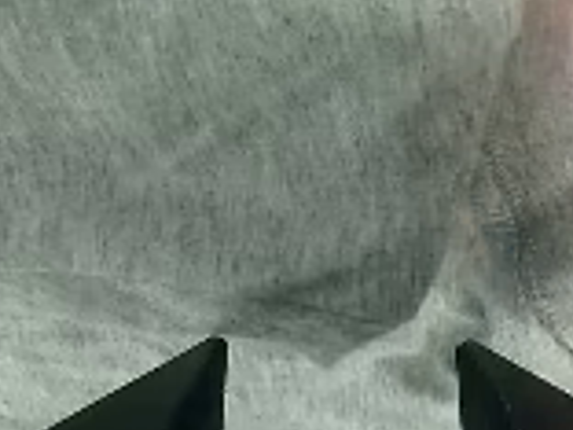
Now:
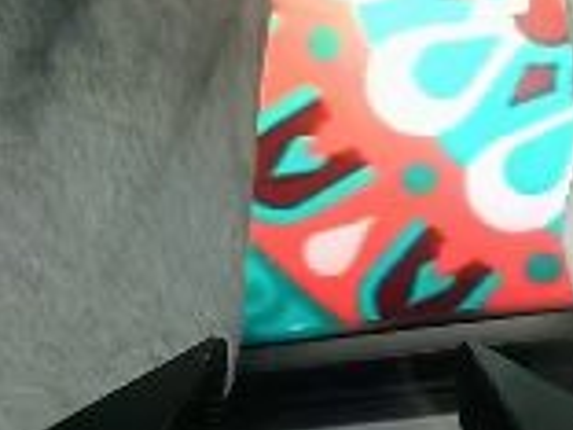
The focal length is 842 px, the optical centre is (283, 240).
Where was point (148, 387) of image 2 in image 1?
on the gripper
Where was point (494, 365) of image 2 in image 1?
on the gripper
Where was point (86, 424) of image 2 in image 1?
on the gripper
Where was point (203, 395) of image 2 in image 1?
on the gripper
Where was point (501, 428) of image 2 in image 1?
on the gripper
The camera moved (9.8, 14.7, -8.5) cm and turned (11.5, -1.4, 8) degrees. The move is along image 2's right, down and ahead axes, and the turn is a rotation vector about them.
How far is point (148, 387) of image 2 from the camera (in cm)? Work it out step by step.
Same point in image 1: it moves with the camera, so can't triangulate
Depth by eye: about 13.6 cm
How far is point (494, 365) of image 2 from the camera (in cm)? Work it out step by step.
Same point in image 1: it moves with the camera, so can't triangulate
Depth by eye: about 15.0 cm
